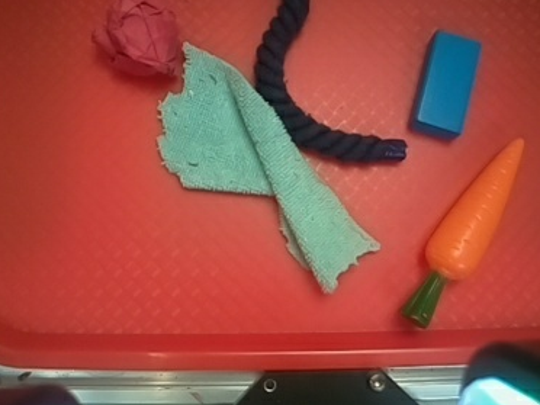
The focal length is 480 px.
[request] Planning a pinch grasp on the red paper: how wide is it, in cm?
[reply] 5.0 cm, roughly.
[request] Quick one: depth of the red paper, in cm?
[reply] Estimated at 26.1 cm.
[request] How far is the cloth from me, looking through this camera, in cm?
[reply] Depth: 27.8 cm.
